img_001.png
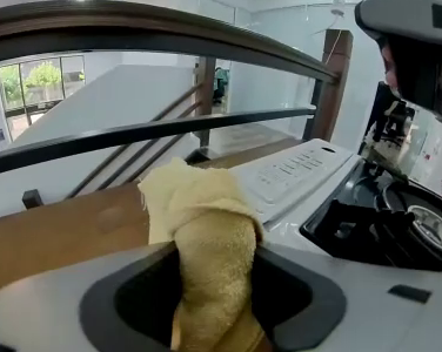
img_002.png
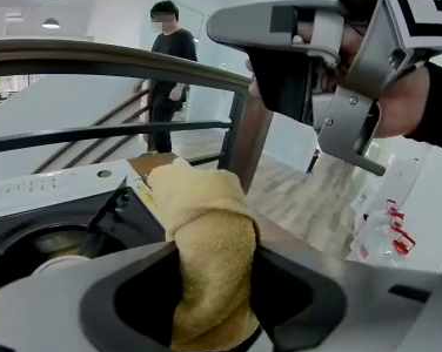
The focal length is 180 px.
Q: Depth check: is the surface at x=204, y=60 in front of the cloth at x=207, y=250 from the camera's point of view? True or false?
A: False
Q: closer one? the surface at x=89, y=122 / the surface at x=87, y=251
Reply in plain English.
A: It's the surface at x=87, y=251.
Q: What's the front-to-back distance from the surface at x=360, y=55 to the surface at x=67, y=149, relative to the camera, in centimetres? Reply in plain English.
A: The surface at x=67, y=149 is farther by 137.8 centimetres.
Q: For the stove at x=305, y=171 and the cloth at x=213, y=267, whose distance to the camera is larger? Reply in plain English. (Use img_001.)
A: Probably the stove.
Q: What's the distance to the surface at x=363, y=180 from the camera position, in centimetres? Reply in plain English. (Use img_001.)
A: Looks like 18.3 centimetres.
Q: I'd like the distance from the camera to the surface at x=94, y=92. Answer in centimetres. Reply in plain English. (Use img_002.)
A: Roughly 144.8 centimetres from the viewpoint.
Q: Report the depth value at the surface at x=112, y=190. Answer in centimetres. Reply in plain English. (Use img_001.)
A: Its depth is about 25.3 centimetres.
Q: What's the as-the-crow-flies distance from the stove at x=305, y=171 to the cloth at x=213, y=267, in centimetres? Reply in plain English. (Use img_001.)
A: Approximately 14.2 centimetres.
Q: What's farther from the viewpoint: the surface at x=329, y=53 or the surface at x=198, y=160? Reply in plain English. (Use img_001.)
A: Farther: the surface at x=198, y=160
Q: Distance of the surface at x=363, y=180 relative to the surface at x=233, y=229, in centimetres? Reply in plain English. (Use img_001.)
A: Close to 18.7 centimetres.
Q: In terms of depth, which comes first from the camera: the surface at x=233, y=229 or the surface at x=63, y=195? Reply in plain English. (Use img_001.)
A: Going with the surface at x=233, y=229.
